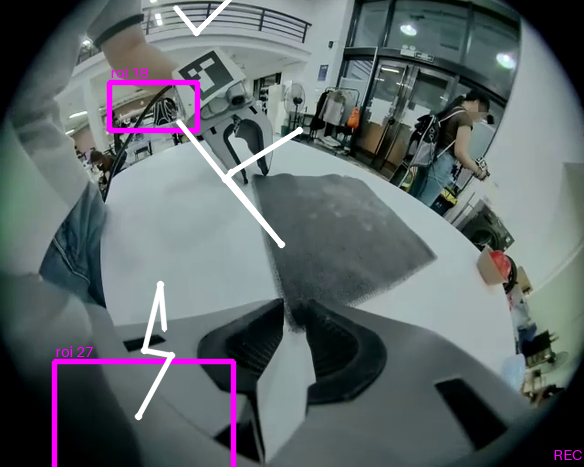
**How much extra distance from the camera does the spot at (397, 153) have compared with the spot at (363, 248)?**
2123 mm

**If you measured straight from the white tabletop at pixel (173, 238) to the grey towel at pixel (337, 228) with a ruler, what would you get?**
221 mm

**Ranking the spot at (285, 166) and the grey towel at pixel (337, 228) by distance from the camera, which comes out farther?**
the spot at (285, 166)

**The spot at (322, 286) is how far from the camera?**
140 mm

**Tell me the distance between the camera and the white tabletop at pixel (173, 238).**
143 mm

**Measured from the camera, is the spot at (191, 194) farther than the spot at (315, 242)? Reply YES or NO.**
YES

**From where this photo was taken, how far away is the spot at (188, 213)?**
174 mm

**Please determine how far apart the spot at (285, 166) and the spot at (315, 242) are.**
220 mm

